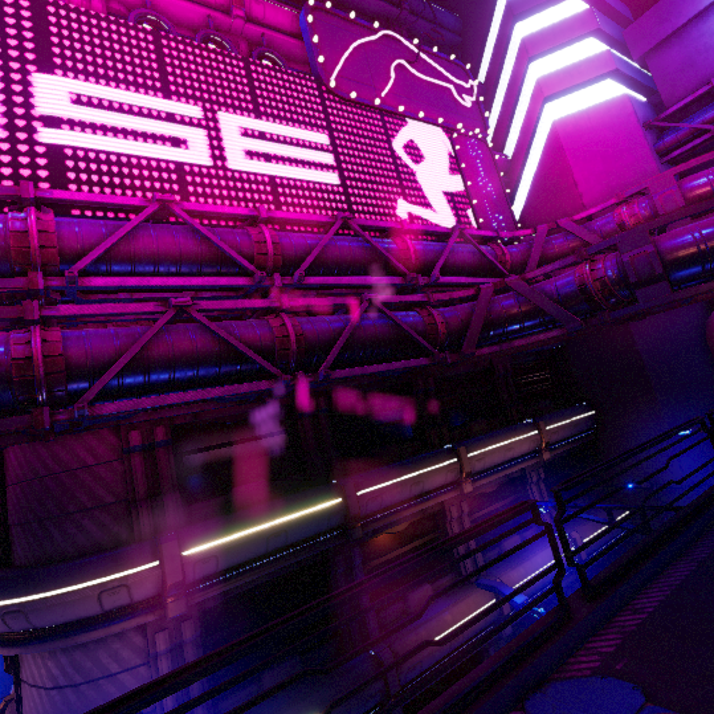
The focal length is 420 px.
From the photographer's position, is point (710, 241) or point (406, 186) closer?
point (710, 241)

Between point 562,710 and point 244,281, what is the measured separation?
9.13m

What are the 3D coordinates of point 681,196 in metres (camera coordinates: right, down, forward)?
(10.88, -5.43, 14.85)

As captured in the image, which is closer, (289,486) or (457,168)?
(289,486)

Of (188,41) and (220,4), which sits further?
(220,4)

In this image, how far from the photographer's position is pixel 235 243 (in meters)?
10.4

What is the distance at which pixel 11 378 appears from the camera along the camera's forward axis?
6.97 metres

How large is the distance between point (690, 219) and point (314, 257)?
42.5 feet

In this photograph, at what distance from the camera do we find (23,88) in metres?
9.70

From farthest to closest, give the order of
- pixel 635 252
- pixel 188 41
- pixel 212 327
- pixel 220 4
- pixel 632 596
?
pixel 220 4
pixel 188 41
pixel 635 252
pixel 212 327
pixel 632 596

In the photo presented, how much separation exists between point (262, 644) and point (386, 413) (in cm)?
1305

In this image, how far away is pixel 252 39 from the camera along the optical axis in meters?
16.3

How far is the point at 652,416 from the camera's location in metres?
19.5

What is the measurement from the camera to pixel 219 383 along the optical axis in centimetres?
1058

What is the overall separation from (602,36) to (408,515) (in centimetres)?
2533

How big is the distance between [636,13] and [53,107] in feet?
112

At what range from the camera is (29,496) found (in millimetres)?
10180

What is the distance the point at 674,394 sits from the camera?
19203mm

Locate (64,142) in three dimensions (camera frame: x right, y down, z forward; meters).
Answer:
(-7.23, -5.29, 9.87)

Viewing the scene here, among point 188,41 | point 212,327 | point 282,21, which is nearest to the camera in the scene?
point 212,327

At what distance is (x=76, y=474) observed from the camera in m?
10.2

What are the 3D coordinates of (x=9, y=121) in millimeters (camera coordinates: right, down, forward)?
(-8230, -5583, 9393)

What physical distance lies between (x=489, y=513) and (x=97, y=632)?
542 inches
